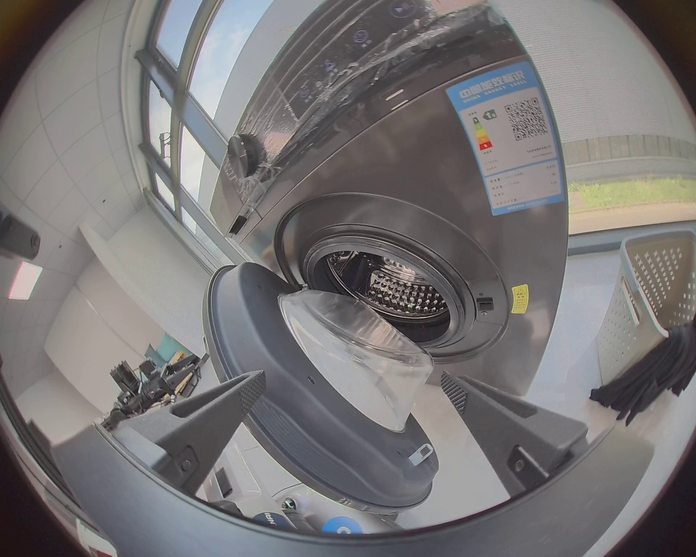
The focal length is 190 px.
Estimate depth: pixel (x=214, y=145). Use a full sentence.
The estimated depth of pixel (x=214, y=145) from the camera is 91.3 cm.
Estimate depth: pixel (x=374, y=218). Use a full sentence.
The estimated depth of pixel (x=374, y=218) from the camera is 19.7 cm.
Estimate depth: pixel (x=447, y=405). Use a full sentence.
The estimated depth of pixel (x=447, y=405) from the camera is 47.8 cm.
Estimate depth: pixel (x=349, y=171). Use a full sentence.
The estimated depth of pixel (x=349, y=171) from the camera is 16.3 cm.
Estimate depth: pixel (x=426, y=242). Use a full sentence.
The estimated depth of pixel (x=426, y=242) from the camera is 19.1 cm.
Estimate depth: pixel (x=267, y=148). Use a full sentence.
The estimated depth of pixel (x=267, y=148) from the camera is 17.1 cm.
